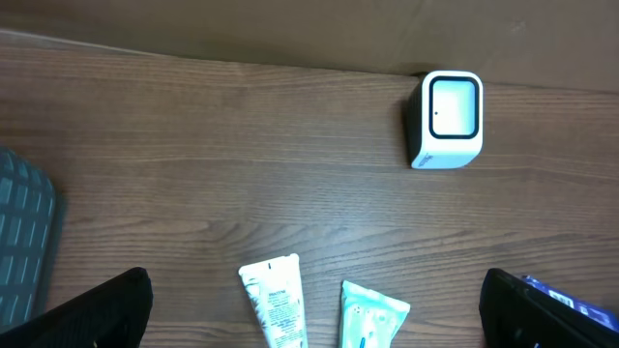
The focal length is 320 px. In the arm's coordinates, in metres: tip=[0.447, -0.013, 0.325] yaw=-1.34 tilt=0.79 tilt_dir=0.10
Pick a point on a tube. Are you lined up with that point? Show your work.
Tube: at (272, 275)
Where the gripper would land if it went straight down: (277, 282)
Gap right in the picture ≈ -0.007 m
Gap up in the picture ≈ 0.007 m
Picture right, in the arm's axes = (cos(yaw), sin(yaw)) = (cos(-1.34), sin(-1.34)) = (0.229, -0.973)
Picture up, in the arm's axes = (-sin(yaw), cos(yaw)) = (0.973, 0.229)
Move = gap right × picture right + gap up × picture up = -0.007 × (0.229, -0.973) + 0.007 × (0.973, 0.229) = (0.005, 0.008) m
New position = tip + move = (0.447, -0.013) + (0.005, 0.008) = (0.452, -0.005) m
Distance to move = √(0.005² + 0.008²) = 0.009 m
Lined up (within 0.02 m)? 0.009 < 0.02, so yes
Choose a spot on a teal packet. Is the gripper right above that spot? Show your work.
Teal packet: at (374, 313)
Where the gripper would land if it went straight down: (277, 282)
Gap right in the picture ≈ 0.122 m
Gap up in the picture ≈ -0.037 m
Picture right, in the arm's axes = (cos(yaw), sin(yaw)) = (cos(-1.34), sin(-1.34)) = (0.229, -0.973)
Picture up, in the arm's axes = (-sin(yaw), cos(yaw)) = (0.973, 0.229)
Move = gap right × picture right + gap up × picture up = 0.122 × (0.229, -0.973) + (-0.037) × (0.973, 0.229) = (-0.008, -0.127) m
New position = tip + move = (0.447, -0.013) + (-0.008, -0.127) = (0.439, -0.140) m
Distance to move = √((-0.008)² + (-0.127)²) = 0.127 m
Lined up (within 0.02 m)? 0.127 ≥ 0.02, so no
